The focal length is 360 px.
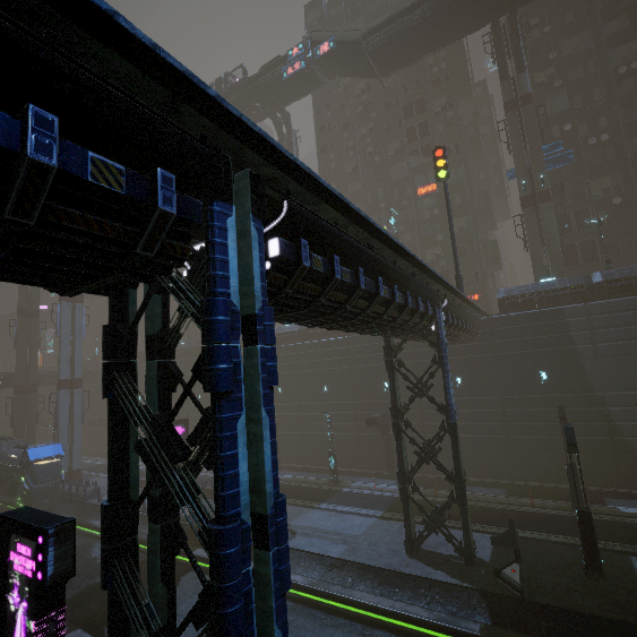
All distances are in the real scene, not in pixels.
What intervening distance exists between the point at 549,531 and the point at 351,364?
1880 cm

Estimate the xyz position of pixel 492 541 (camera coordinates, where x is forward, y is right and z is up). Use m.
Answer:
(17.17, 8.20, -10.52)

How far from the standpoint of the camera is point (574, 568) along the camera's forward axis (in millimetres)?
14809

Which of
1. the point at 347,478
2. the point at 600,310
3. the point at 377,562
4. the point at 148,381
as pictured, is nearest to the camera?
the point at 148,381

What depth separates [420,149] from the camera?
42.4 m

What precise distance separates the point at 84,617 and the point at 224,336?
18.8 metres

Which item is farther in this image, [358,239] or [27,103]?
[358,239]

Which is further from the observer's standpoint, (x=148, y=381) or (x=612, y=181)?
(x=612, y=181)

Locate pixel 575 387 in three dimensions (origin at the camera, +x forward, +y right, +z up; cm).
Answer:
(2500, 1742, -471)

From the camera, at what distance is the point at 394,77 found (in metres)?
46.8

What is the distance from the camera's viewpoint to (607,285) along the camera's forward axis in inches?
982

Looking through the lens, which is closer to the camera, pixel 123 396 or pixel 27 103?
pixel 27 103

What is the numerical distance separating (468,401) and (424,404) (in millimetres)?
3404

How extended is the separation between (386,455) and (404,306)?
21.4 m

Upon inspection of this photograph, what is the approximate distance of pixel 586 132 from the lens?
3554cm

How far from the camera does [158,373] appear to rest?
6.94 m

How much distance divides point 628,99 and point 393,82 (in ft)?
81.7

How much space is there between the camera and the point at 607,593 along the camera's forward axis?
13.1 metres

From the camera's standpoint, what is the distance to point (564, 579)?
1410cm

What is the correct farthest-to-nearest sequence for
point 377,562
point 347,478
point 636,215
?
point 636,215 > point 347,478 > point 377,562

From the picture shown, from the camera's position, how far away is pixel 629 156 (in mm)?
33207

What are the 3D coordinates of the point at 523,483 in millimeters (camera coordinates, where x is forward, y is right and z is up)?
(25369, 14185, -11485)

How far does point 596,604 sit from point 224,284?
16.7 metres
